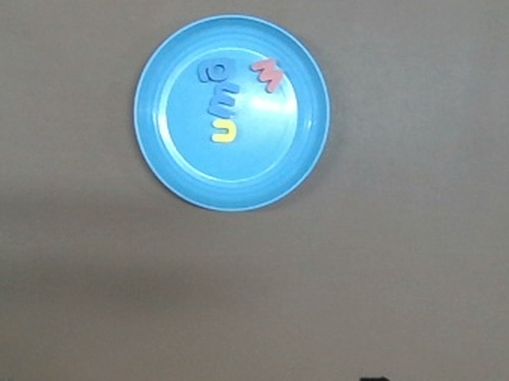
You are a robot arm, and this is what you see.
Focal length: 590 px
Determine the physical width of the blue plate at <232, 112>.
Approximately 19.7 centimeters.

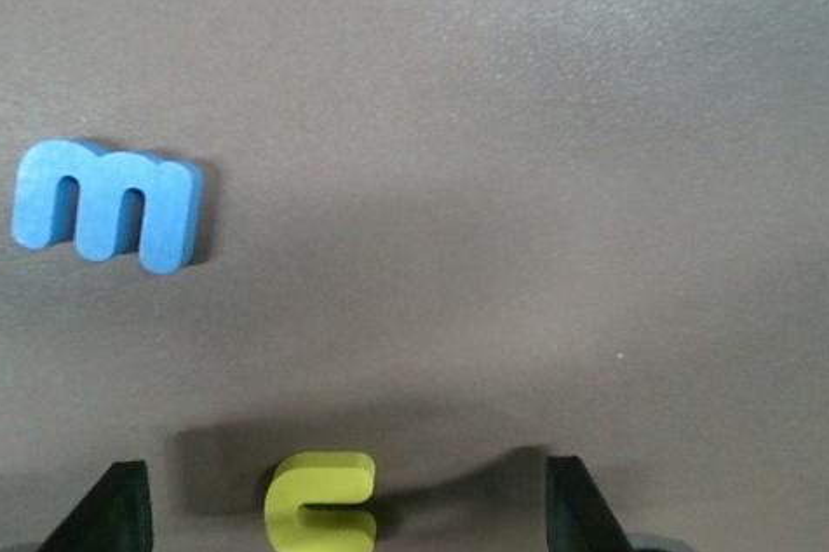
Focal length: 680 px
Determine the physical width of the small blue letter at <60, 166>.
Approximately 2.4 centimeters.

